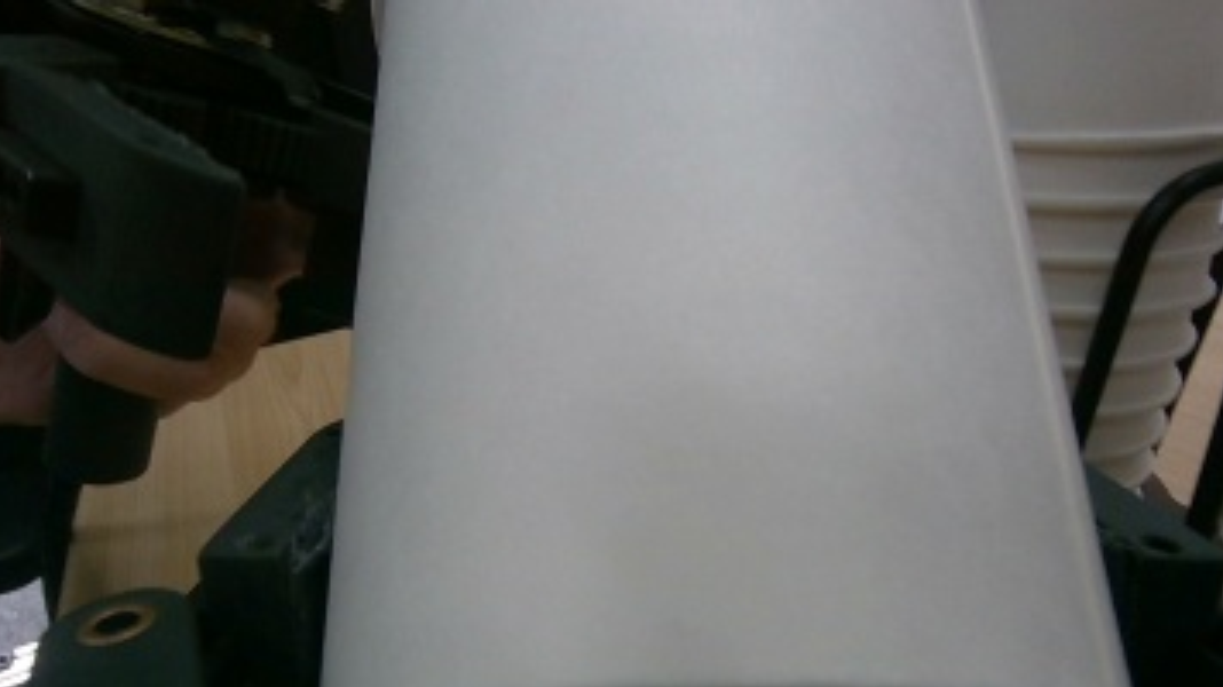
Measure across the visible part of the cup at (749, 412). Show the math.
Physical span ≈ 6.9 cm
Edge pixels: (348, 412), (1066, 412)
Span in the image = 1066 - 348 = 718 px
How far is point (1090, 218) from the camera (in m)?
0.190
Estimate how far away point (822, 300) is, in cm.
6.2
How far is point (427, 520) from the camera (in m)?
0.063
